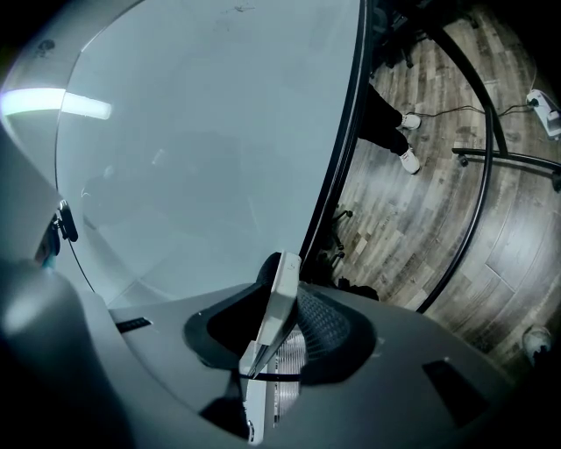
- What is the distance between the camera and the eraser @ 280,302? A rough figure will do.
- 10 cm
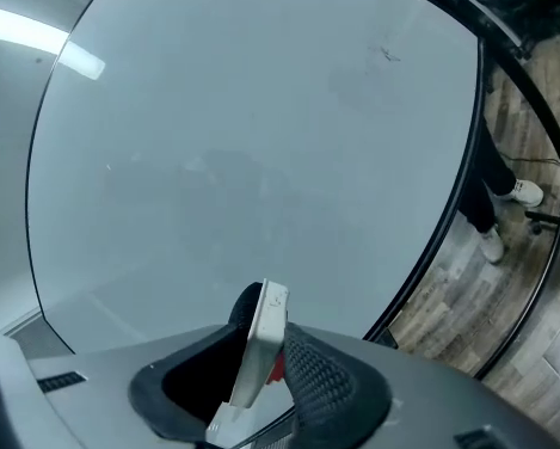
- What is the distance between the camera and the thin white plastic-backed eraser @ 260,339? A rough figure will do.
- 9 cm
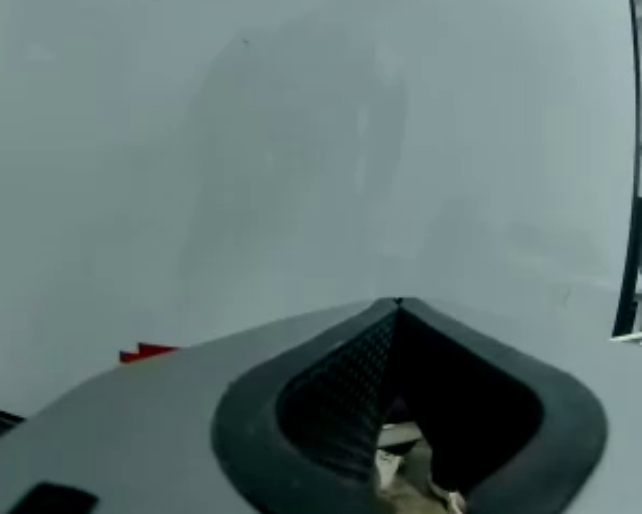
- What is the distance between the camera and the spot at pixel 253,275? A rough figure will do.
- 24 cm
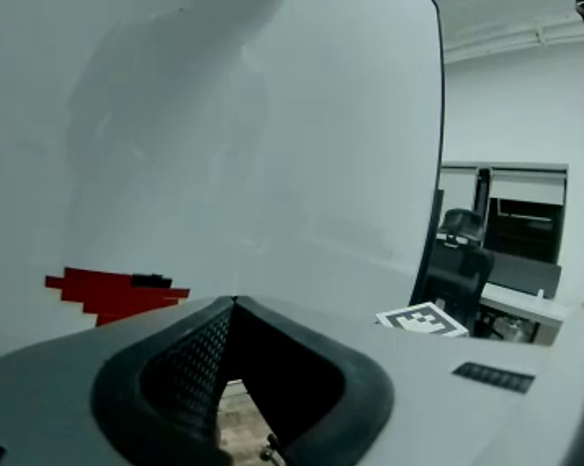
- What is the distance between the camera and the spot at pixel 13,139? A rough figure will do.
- 9 cm
